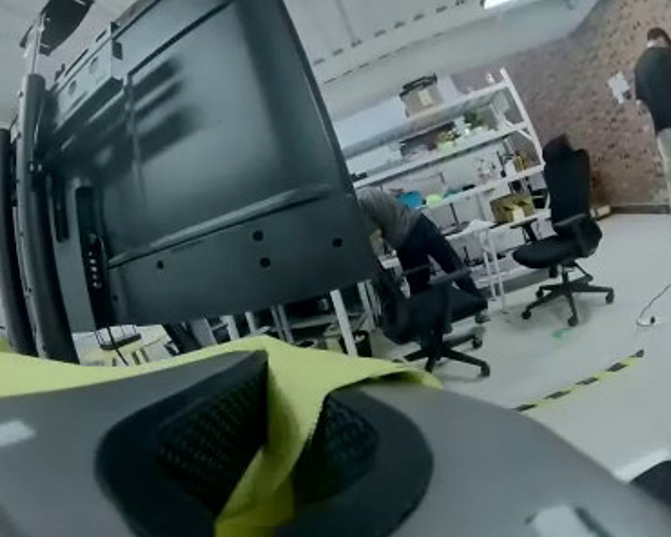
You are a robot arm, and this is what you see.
nearer the camera, point [312, 11] or point [180, 84] = point [180, 84]
point [107, 185] distance from viewpoint (centimeters) = 34.9
lens-to-point [243, 175] distance (centimeters) = 30.4
point [370, 196]–point [180, 84] distance (centimeters) = 170.6
